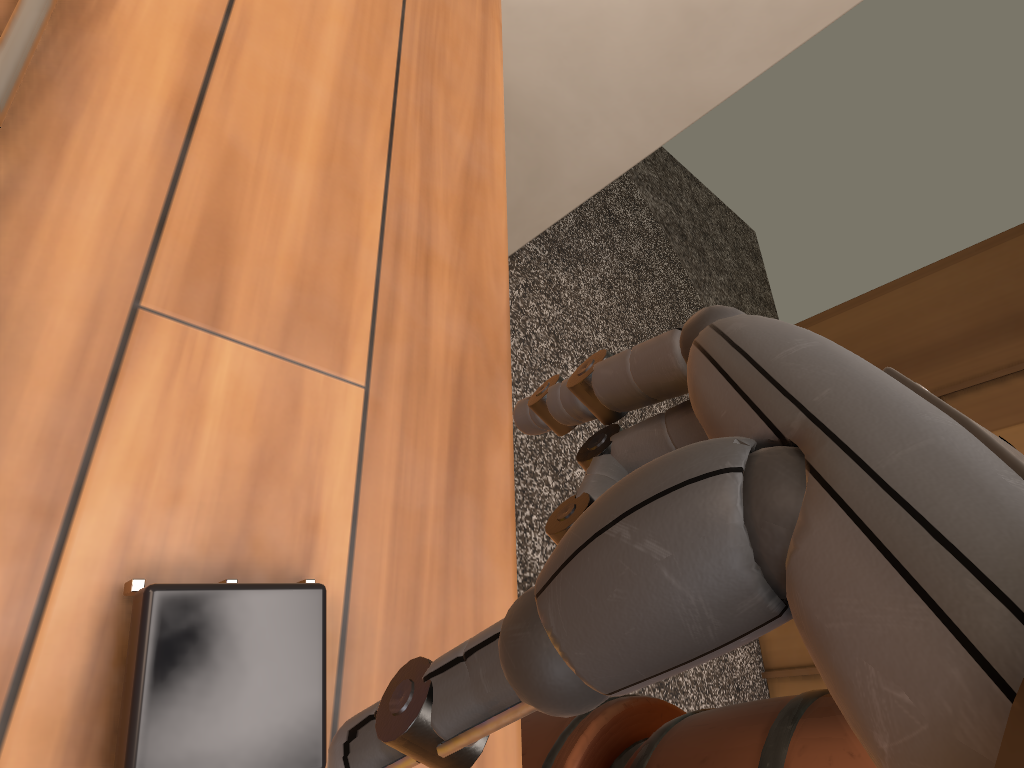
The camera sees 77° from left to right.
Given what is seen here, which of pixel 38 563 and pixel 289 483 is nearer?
pixel 38 563

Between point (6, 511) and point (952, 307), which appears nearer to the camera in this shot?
point (6, 511)

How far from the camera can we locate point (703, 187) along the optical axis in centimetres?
312.3

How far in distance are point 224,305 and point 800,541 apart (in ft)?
0.83

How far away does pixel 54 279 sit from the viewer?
0.23m

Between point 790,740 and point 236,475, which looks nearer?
point 236,475

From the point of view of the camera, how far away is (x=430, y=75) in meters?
0.44

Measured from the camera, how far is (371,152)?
36.7 cm

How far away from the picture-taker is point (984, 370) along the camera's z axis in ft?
5.60

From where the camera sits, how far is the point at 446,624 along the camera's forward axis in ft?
0.93

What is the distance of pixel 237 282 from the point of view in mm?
275

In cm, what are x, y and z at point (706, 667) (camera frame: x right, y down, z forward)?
(50.8, 74.0, 168.6)

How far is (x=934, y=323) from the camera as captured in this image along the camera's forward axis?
1.83 meters

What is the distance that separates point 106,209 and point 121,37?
9.1 centimetres

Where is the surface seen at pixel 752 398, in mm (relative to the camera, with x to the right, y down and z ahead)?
(33, 2, 89)

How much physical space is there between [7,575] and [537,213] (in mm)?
1484

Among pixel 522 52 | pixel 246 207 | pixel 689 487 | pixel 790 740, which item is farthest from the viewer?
pixel 522 52

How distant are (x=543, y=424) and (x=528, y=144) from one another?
1329mm

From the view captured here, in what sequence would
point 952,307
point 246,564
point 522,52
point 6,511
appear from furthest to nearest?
point 952,307, point 522,52, point 246,564, point 6,511

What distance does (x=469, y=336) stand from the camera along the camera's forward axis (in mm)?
366

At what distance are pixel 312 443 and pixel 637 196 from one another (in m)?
2.45

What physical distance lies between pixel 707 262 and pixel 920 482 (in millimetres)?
2887

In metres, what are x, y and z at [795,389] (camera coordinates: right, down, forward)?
(0.037, 0.001, 0.085)
